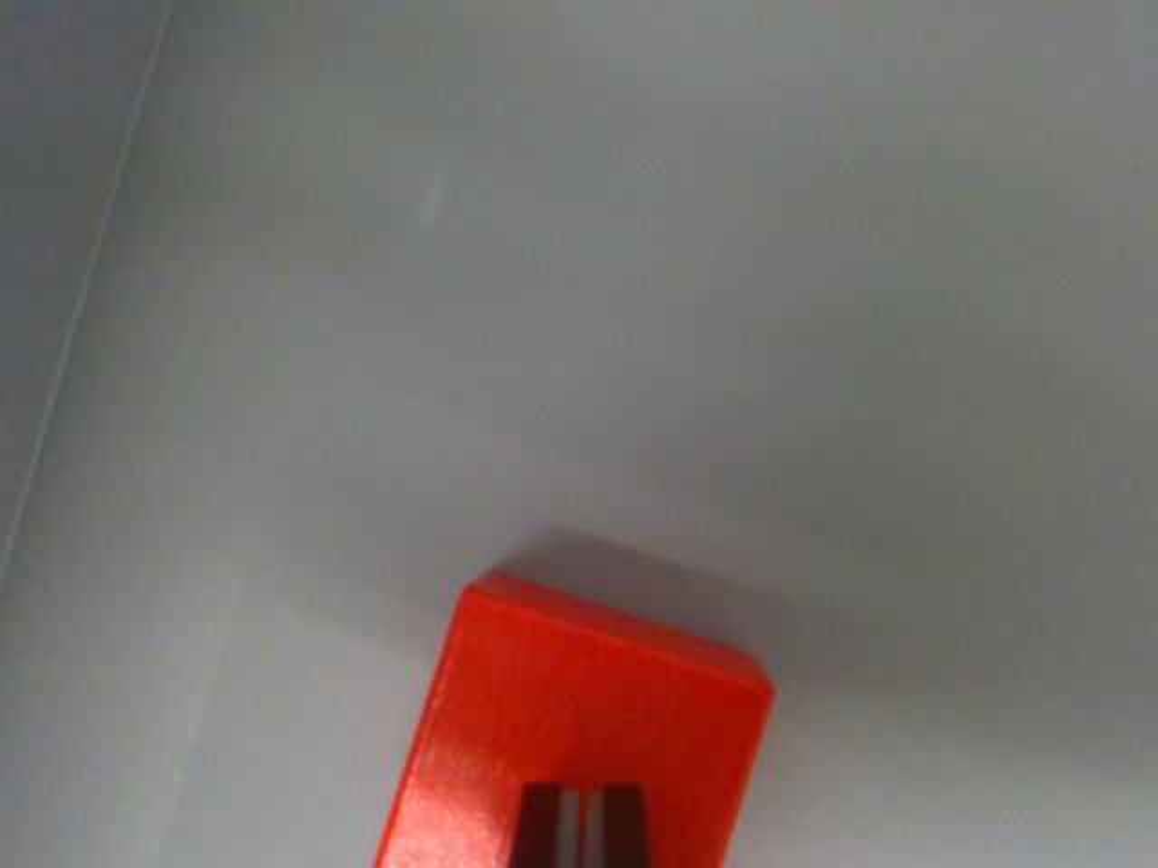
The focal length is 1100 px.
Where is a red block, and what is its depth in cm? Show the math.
Location: (561, 688)
Endpoints: (422, 715), (737, 815)
Size in pixels = √((737 - 422)² + (815 - 715)²) = 330 px
True size ≈ 4.4 cm
Depth = focal length × true size / size in pixels = 1100 × 4.4 / 330 = 14.7 cm
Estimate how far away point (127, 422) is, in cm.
16.9
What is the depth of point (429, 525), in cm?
16.8
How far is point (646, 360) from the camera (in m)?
0.17
